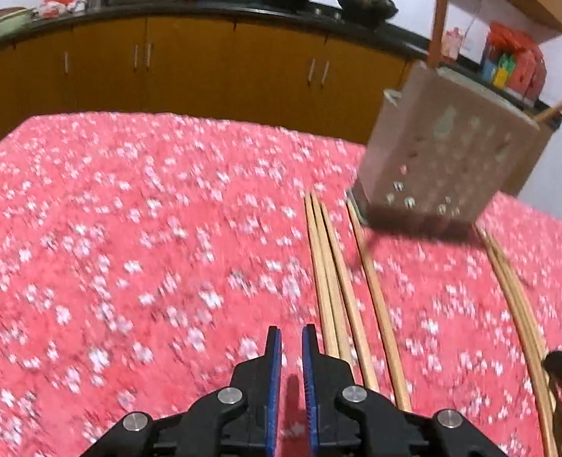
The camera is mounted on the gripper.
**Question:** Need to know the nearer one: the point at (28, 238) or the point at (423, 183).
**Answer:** The point at (28, 238).

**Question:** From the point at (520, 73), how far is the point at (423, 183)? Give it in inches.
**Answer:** 76.3 inches.

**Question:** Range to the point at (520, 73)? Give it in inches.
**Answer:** 50.2 inches.

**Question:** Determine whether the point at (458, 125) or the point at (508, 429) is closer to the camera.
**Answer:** The point at (508, 429).

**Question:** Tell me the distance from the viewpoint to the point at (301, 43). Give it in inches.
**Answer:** 43.7 inches.

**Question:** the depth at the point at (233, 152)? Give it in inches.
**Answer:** 12.1 inches.

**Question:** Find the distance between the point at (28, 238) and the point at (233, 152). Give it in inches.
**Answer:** 8.3 inches.

